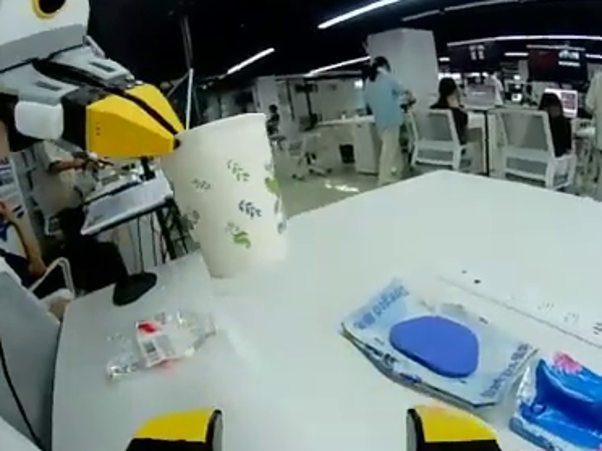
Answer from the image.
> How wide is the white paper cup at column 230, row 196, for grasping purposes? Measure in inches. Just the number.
2.1
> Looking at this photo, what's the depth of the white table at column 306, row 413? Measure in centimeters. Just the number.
30.4
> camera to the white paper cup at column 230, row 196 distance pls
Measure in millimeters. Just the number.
166
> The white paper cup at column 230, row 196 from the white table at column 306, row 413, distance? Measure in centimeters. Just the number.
22.9
